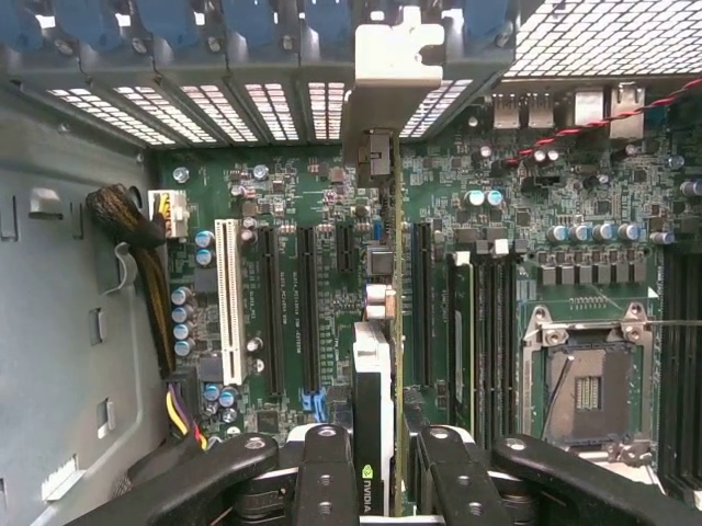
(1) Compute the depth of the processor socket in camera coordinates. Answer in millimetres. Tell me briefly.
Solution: Around 244 mm.
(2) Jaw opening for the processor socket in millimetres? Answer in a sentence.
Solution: It measures about 78 mm.
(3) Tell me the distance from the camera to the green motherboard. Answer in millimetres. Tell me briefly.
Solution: About 231 mm from the camera.
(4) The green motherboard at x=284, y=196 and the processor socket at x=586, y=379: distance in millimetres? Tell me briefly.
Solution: Roughly 198 mm in a straight line.
